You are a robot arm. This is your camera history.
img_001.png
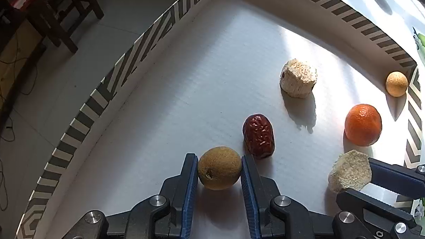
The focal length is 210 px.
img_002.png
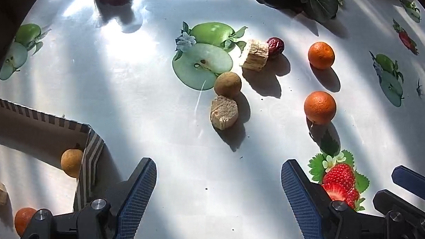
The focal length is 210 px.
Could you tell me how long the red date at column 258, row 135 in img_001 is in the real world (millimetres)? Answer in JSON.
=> {"answer_mm": 29}
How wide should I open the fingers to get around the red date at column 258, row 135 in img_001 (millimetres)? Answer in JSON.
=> {"answer_mm": 19}
